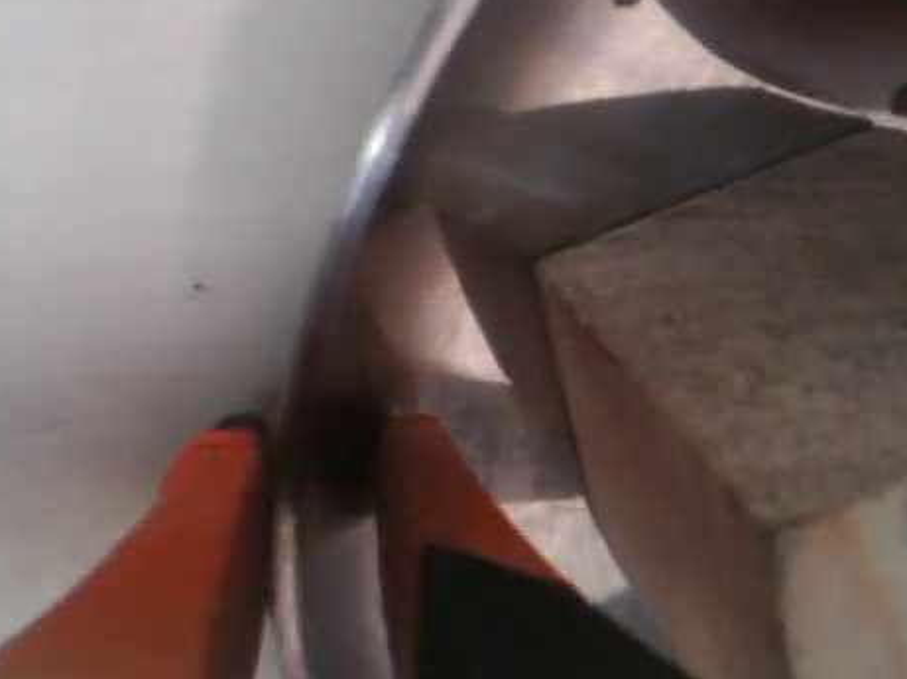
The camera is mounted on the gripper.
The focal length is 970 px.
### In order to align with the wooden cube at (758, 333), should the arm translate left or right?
right

